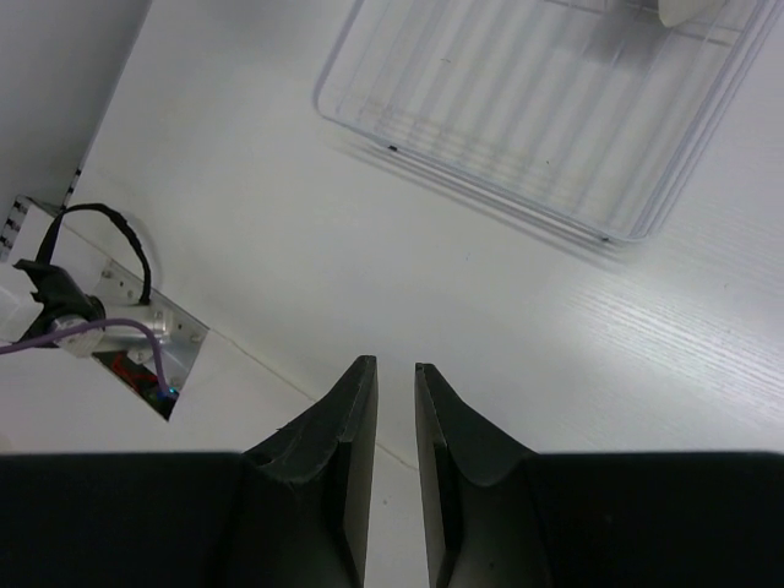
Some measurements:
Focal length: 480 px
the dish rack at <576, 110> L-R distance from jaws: 6.7 inches to the right
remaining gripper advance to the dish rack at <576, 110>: 13.5 inches
